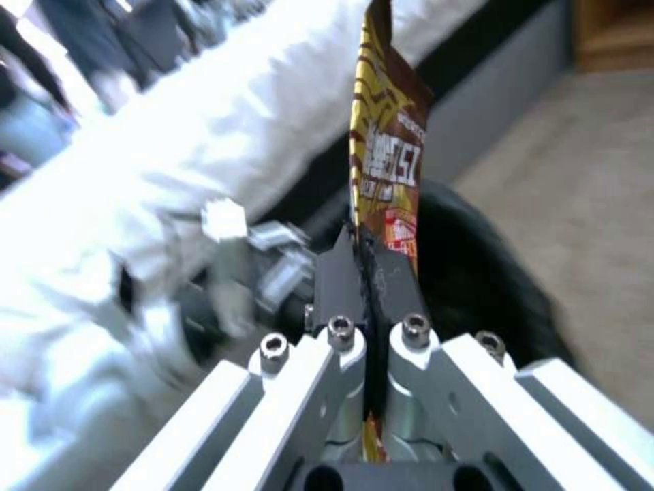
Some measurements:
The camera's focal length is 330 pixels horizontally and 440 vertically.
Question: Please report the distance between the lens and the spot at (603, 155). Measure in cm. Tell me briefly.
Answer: It's about 81.5 cm away.

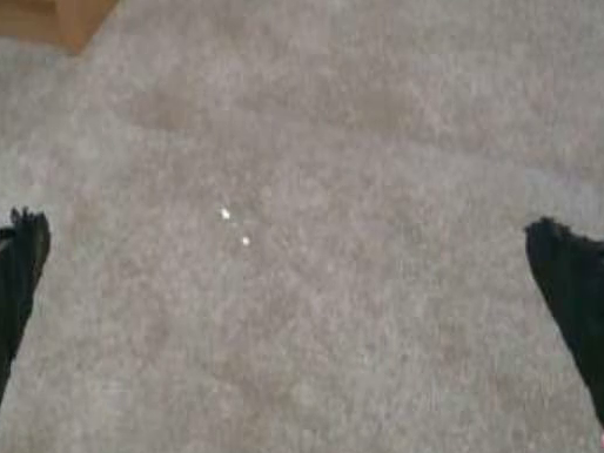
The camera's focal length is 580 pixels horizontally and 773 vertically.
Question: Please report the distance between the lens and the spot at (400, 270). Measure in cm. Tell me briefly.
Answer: It's about 51.0 cm away.

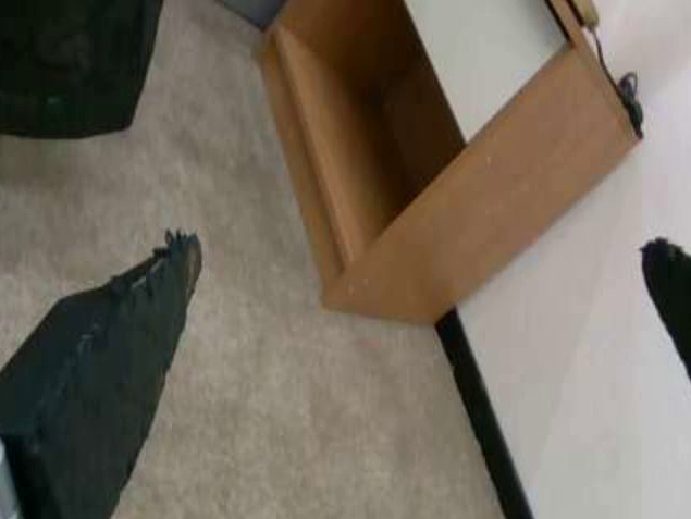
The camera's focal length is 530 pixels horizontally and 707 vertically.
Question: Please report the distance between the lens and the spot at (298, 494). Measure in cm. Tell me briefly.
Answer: It's about 59.8 cm away.

